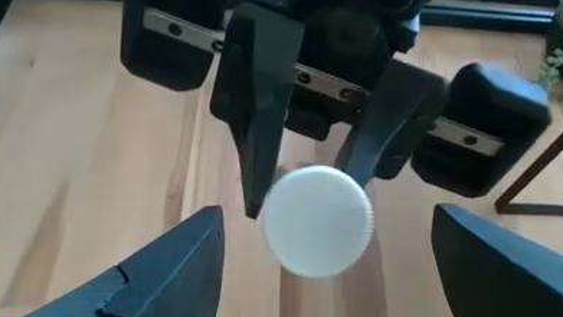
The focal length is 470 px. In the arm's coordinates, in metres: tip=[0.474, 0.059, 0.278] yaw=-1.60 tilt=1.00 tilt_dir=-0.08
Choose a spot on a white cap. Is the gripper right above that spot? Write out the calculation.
White cap: pixel (316, 216)
Spot straight below the gripper: (333, 233)
Offset right in the image ≈ -0.004 m
Offset up in the image ≈ 0.004 m
Image right, in the arm's axes = (cos(yaw), sin(yaw)) = (cos(-1.60), sin(-1.60)) = (-0.029, -1.000)
Image up, in the arm's axes = (-sin(yaw), cos(yaw)) = (1.000, -0.029)
Move = offset right * image right + offset up * image up = -0.004 * (-0.029, -1.000) + 0.004 * (1.000, -0.029) = (0.004, 0.004) m
Goal = tip + move = (0.474, 0.059) + (0.004, 0.004) = (0.478, 0.063) m
Distance to move = sqrt(0.004^2 + 0.004^2) = 0.006 m
Lined up (within 0.02 m)? 0.006 < 0.02, so yes
